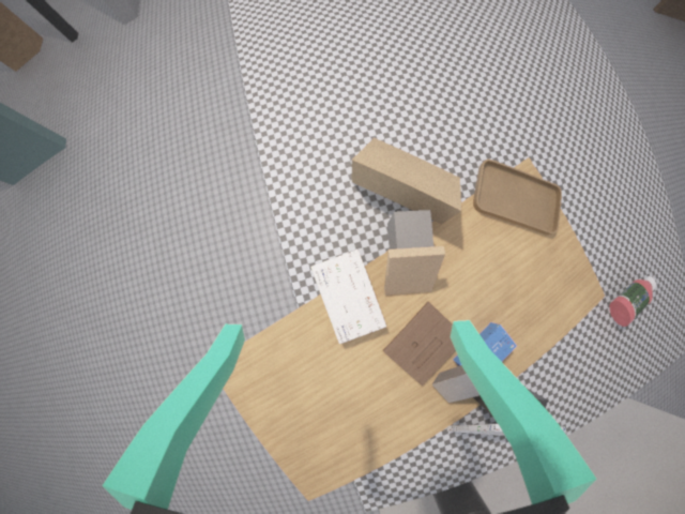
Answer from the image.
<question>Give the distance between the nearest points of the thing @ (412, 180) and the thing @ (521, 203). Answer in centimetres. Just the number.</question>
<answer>2.8</answer>
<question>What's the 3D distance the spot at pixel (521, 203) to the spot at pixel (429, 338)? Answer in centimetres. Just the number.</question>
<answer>26.9</answer>
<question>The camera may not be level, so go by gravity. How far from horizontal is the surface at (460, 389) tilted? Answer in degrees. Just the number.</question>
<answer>52</answer>
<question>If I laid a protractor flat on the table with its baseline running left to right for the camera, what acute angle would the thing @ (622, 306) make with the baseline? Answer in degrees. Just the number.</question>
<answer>27</answer>
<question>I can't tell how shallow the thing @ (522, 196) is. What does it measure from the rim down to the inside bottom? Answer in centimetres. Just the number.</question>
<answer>1.4</answer>
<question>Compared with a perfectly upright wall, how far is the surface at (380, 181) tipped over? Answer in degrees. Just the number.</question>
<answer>0</answer>
